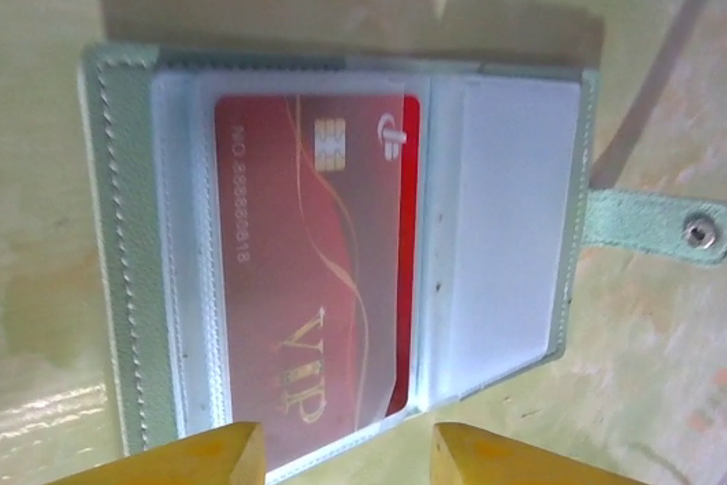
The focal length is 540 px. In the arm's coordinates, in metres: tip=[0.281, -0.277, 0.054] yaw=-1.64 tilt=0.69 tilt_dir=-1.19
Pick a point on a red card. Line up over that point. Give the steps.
Red card: at (314, 262)
Spot straight below the gripper: (265, 355)
Gap right in the image ≈ 0.013 m
Gap up in the image ≈ 0.020 m
Image right, in the arm's axes = (cos(yaw), sin(yaw)) = (cos(-1.64), sin(-1.64)) = (-0.069, -0.998)
Image up, in the arm's axes = (-sin(yaw), cos(yaw)) = (0.998, -0.069)
Move = gap right × image right + gap up × image up = 0.013 × (-0.069, -0.998) + 0.020 × (0.998, -0.069) = (0.019, -0.014) m
New position = tip + move = (0.281, -0.277) + (0.019, -0.014) = (0.300, -0.291) m
Length of the move = √(0.019² + (-0.014)²) = 0.024 m
Lined up before the move (within 0.02 m)? 0.024 ≥ 0.02, so no
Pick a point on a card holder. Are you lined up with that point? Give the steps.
Card holder: at (505, 221)
Spot straight below the gripper: (265, 355)
Gap right in the image ≈ 0.081 m
Gap up in the image ≈ 0.022 m
Image right, in the arm's axes = (cos(yaw), sin(yaw)) = (cos(-1.64), sin(-1.64)) = (-0.069, -0.998)
Image up, in the arm's axes = (-sin(yaw), cos(yaw)) = (0.998, -0.069)
Move = gap right × image right + gap up × image up = 0.081 × (-0.069, -0.998) + 0.022 × (0.998, -0.069) = (0.016, -0.082) m
New position = tip + move = (0.281, -0.277) + (0.016, -0.082) = (0.297, -0.359) m
Length of the move = √(0.016² + (-0.082)²) = 0.084 m
Lined up (within 0.02 m)? 0.084 ≥ 0.02, so no
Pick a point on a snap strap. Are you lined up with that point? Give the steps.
Snap strap: at (661, 224)
Spot straight below the gripper: (265, 355)
Gap right in the image ≈ 0.156 m
Gap up in the image ≈ 0.015 m
Image right, in the arm's axes = (cos(yaw), sin(yaw)) = (cos(-1.64), sin(-1.64)) = (-0.069, -0.998)
Image up, in the arm's axes = (-sin(yaw), cos(yaw)) = (0.998, -0.069)
Move = gap right × image right + gap up × image up = 0.156 × (-0.069, -0.998) + 0.015 × (0.998, -0.069) = (0.004, -0.157) m
New position = tip + move = (0.281, -0.277) + (0.004, -0.157) = (0.285, -0.434) m
Length of the move = √(0.004² + (-0.157)²) = 0.157 m
Lined up (within 0.02 m)? 0.157 ≥ 0.02, so no
